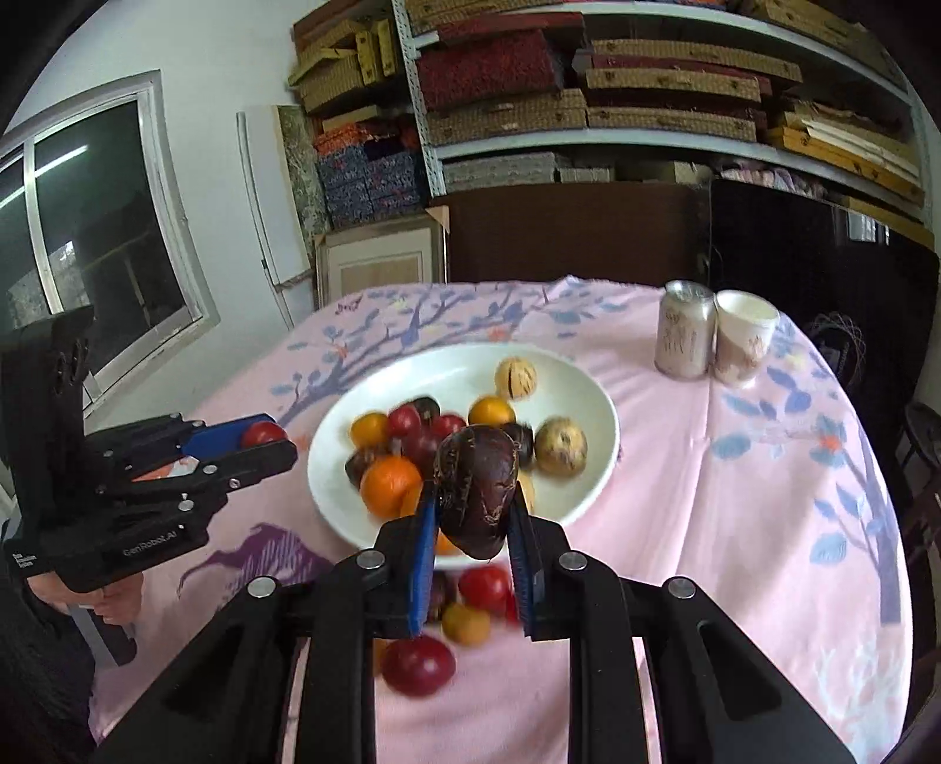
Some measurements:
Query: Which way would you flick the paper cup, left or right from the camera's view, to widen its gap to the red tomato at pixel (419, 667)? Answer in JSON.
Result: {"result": "right"}
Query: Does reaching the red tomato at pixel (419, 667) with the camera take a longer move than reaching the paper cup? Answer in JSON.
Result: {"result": "no"}
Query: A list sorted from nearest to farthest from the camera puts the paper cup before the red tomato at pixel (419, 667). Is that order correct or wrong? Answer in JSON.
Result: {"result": "wrong"}
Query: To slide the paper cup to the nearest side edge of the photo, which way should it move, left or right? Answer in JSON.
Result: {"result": "right"}
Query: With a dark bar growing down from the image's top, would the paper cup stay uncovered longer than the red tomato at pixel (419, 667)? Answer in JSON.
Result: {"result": "no"}
